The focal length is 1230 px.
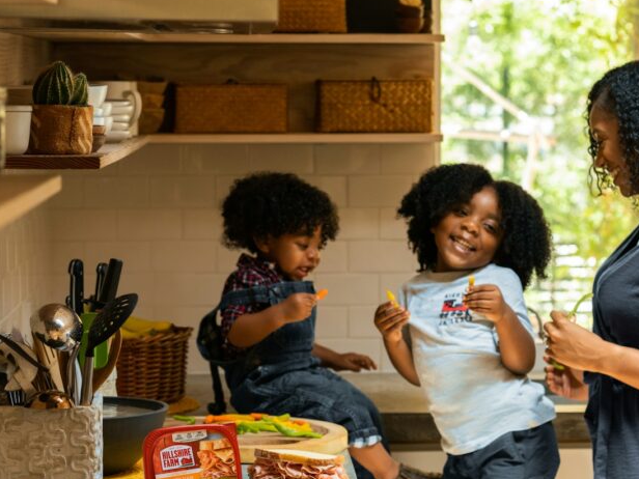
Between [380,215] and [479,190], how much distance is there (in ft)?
2.91

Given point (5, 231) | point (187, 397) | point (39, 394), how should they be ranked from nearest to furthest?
point (39, 394), point (5, 231), point (187, 397)

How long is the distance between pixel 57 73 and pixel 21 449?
69 cm

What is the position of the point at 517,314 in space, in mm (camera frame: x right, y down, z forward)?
(561, 214, 3501)

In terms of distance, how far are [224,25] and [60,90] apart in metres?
0.35

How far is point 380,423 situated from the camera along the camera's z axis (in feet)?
12.4

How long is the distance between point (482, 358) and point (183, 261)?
4.64 ft

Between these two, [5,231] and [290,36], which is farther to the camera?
[290,36]

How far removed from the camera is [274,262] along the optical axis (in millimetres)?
3659

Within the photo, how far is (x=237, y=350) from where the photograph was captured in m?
3.59

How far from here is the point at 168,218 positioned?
14.6ft

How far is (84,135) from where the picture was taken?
226 centimetres

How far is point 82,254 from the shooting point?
14.6 feet

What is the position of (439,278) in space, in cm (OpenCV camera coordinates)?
(35, 11, 363)

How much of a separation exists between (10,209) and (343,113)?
305 centimetres

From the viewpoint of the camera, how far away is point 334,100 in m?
4.15

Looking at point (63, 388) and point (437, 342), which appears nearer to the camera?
point (63, 388)

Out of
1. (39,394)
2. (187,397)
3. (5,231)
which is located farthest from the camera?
(187,397)

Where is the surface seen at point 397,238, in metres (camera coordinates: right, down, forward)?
(0.28, 0.00, 4.45)

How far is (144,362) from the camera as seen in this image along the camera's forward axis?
3830mm

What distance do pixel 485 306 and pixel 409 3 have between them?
126cm

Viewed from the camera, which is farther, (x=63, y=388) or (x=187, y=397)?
(x=187, y=397)

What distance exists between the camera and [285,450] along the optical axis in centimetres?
253
